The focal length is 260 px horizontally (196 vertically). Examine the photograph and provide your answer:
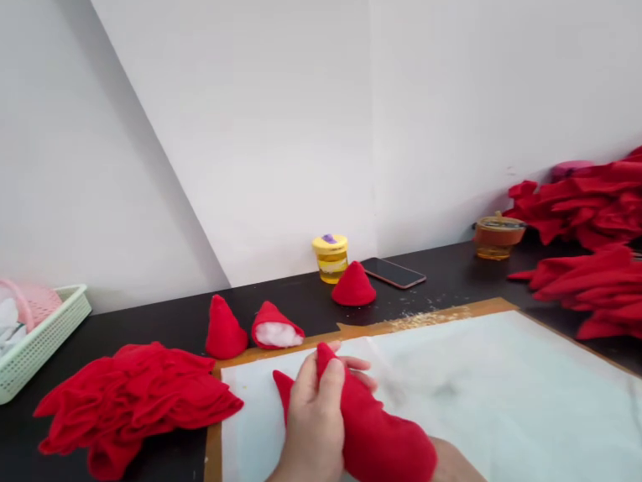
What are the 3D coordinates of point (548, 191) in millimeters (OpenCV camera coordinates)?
(576, -164, 830)

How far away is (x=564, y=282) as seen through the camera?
533 millimetres

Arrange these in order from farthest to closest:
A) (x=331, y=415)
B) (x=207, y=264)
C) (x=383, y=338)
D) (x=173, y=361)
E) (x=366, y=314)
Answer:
(x=207, y=264) → (x=366, y=314) → (x=383, y=338) → (x=173, y=361) → (x=331, y=415)

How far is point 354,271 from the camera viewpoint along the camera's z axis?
53.7cm

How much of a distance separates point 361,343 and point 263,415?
8.53 inches

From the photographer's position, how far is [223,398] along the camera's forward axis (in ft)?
1.137

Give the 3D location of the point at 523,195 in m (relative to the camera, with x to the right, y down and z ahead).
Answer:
(0.547, -0.161, 0.872)

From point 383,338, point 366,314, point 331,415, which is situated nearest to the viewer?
point 331,415

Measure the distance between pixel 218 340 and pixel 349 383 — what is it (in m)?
0.273

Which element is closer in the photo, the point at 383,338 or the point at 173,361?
the point at 173,361

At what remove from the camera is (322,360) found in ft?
0.913

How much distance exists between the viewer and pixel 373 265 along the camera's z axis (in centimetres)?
81.1

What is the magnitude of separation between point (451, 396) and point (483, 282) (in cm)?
36.9

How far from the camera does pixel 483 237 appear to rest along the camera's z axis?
71.8 cm

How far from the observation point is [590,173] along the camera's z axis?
2.484 feet

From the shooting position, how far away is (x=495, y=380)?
1.198ft

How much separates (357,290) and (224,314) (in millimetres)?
271

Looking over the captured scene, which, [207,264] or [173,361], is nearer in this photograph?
[173,361]

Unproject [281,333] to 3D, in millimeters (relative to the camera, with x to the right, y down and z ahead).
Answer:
(-70, 217, 446)

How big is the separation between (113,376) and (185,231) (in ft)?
1.299

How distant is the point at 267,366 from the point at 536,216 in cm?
83.6

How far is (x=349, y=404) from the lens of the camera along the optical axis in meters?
0.251
